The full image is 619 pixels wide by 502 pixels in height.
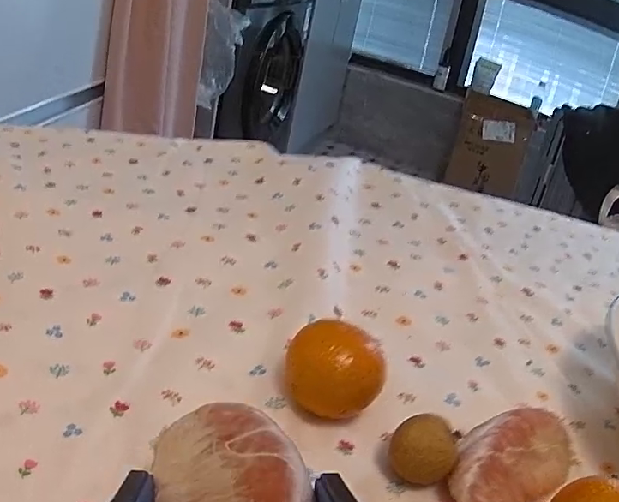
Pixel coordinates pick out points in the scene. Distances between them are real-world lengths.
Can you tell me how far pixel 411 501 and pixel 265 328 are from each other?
10.6 centimetres

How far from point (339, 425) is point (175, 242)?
14.6cm

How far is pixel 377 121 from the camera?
9.194ft

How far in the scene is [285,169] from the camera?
44.6cm

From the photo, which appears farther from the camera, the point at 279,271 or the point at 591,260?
the point at 591,260

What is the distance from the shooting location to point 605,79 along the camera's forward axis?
8.274 feet

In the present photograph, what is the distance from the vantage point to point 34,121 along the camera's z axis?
3.100 feet

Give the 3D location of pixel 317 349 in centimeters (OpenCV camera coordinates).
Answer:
(0.3, 3.6, 23.4)

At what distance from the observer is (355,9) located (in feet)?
8.356

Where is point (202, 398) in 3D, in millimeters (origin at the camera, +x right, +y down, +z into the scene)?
(-40, 56, 235)

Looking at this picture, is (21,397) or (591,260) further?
(591,260)

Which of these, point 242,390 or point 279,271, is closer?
point 242,390

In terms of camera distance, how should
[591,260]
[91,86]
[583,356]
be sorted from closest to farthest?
[583,356] < [591,260] < [91,86]

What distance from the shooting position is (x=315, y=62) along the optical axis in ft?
7.457

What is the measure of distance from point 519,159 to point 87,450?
239.6 cm

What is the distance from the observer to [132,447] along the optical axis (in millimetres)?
205

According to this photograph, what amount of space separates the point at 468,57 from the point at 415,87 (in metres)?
0.281

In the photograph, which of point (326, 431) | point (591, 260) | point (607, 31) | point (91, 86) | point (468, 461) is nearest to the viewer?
point (468, 461)

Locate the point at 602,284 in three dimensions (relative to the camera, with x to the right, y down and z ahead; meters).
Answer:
(0.209, 0.018, 0.421)

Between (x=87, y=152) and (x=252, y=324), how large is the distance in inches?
8.47

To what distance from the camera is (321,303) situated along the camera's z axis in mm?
304

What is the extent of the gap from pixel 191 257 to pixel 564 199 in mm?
1072

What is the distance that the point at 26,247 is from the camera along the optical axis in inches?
11.75
